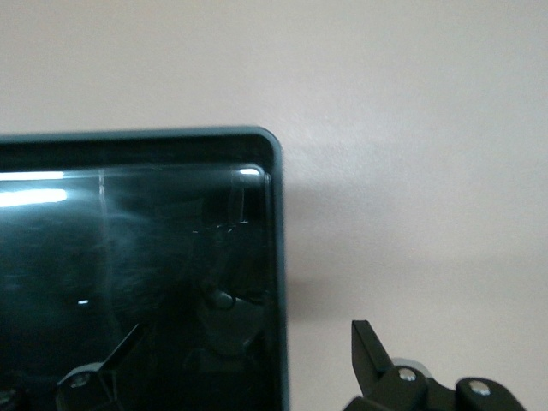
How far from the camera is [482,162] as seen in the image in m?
0.25

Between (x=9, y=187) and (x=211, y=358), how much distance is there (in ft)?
0.66

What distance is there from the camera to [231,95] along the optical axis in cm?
24.5

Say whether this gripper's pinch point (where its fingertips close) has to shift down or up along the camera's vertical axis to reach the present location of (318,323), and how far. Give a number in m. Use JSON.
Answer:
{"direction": "down", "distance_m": 0.031}

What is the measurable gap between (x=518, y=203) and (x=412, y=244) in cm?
8.6

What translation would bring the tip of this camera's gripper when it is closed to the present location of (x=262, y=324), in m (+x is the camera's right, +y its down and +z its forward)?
(0.000, 0.032, 0.094)

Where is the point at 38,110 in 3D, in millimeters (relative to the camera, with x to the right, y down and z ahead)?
(-179, -73, 246)

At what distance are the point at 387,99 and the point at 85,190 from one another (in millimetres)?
237

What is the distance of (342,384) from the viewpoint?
0.26 m

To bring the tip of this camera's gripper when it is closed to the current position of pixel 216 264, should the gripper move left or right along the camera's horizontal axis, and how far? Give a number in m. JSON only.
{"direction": "left", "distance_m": 0.035}

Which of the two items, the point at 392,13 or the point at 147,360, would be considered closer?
the point at 147,360

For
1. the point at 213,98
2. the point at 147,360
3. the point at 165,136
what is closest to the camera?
the point at 147,360

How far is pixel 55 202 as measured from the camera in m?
0.25

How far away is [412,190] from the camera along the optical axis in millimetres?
248

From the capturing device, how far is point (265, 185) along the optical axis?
0.25 metres

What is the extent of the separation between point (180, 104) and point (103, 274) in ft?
0.47

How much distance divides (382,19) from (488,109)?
0.10 metres

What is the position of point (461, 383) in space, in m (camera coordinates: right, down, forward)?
(0.055, 0.053, 0.098)

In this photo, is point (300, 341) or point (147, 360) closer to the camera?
point (147, 360)

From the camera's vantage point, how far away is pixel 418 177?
0.812ft

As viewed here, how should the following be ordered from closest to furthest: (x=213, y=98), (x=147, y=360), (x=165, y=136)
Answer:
(x=147, y=360) < (x=165, y=136) < (x=213, y=98)

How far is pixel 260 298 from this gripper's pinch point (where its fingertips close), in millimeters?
92

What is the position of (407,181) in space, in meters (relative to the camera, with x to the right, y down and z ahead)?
(0.098, -0.019, 0.248)

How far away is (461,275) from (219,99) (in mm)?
228

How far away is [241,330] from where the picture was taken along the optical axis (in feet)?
0.85

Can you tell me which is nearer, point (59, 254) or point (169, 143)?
point (169, 143)

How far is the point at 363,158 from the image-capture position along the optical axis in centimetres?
24.7
